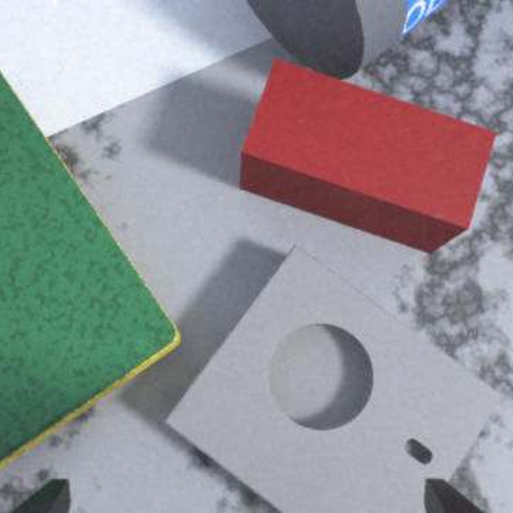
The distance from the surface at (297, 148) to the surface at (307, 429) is 73 millimetres.
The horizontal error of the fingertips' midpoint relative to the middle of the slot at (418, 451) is 46 millimetres.
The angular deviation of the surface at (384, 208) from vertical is 1 deg.
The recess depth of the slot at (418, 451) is 5 millimetres.
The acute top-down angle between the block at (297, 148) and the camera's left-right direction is 19 deg.
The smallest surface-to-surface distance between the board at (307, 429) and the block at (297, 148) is 14 millimetres.
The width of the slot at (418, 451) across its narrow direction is 4 millimetres.
